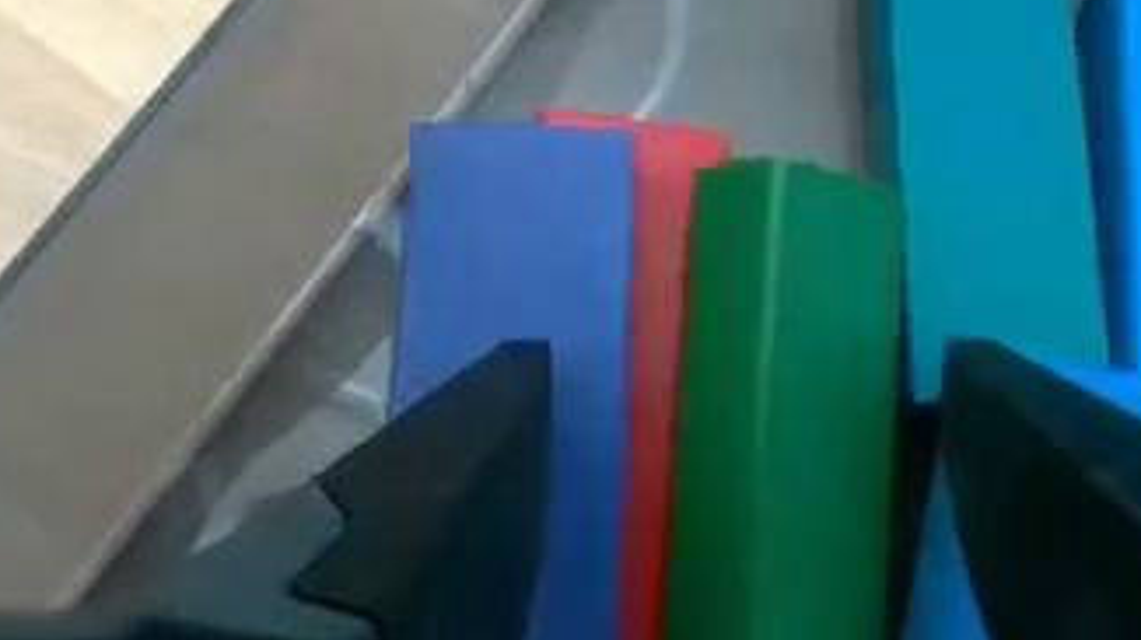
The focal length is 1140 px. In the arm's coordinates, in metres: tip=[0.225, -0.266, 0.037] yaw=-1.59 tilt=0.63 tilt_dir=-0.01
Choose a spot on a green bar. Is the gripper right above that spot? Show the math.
Green bar: at (789, 470)
Going straight down, the gripper lands at: (744, 382)
Offset right in the picture: about 0.004 m
Offset up in the picture: about -0.008 m
Picture right, in the arm's axes = (cos(yaw), sin(yaw)) = (cos(-1.59), sin(-1.59)) = (-0.019, -1.000)
Picture up, in the arm's axes = (-sin(yaw), cos(yaw)) = (1.000, -0.019)
Move = offset right * picture right + offset up * picture up = 0.004 * (-0.019, -1.000) + (-0.008) * (1.000, -0.019) = (-0.008, -0.004) m
Target = tip + move = (0.225, -0.266) + (-0.008, -0.004) = (0.217, -0.270) m
Distance to move = sqrt((-0.008)^2 + (-0.004)^2) = 0.009 m
Lined up (within 0.02 m)? 0.009 < 0.02, so yes
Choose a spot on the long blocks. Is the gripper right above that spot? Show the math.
Long blocks: at (985, 110)
Going straight down, the gripper lands at: (744, 382)
Offset right in the picture: about 0.031 m
Offset up in the picture: about 0.035 m
Picture right, in the arm's axes = (cos(yaw), sin(yaw)) = (cos(-1.59), sin(-1.59)) = (-0.019, -1.000)
Picture up, in the arm's axes = (-sin(yaw), cos(yaw)) = (1.000, -0.019)
Move = offset right * picture right + offset up * picture up = 0.031 * (-0.019, -1.000) + 0.035 * (1.000, -0.019) = (0.034, -0.032) m
Target = tip + move = (0.225, -0.266) + (0.034, -0.032) = (0.259, -0.298) m
Distance to move = sqrt(0.034^2 + (-0.032)^2) = 0.047 m
Lined up (within 0.02 m)? 0.047 >= 0.02, so no
